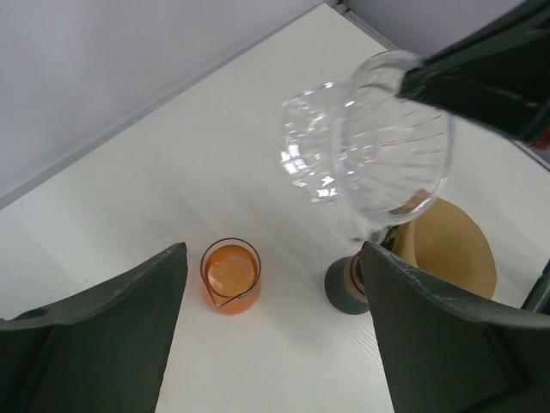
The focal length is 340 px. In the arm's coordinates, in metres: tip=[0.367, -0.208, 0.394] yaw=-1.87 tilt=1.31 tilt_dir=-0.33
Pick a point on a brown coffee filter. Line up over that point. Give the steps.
Brown coffee filter: at (443, 243)
Where the gripper would land: (250, 328)
Gap right in the image ≈ 0.193 m
Gap up in the image ≈ 0.066 m
Image right, in the arm's axes = (cos(yaw), sin(yaw)) = (cos(-1.87), sin(-1.87)) = (-0.295, -0.956)
Image up, in the arm's axes = (-sin(yaw), cos(yaw)) = (0.956, -0.295)
Move = gap right · image right + gap up · image up = 0.193 · (-0.295, -0.956) + 0.066 · (0.956, -0.295) = (0.006, -0.204) m
Goal = tip + move = (0.367, -0.208) + (0.006, -0.204) = (0.373, -0.412) m
Length of the move = √(0.006² + (-0.204)²) = 0.204 m
Already lined up (within 0.02 m)? 0.204 ≥ 0.02, so no
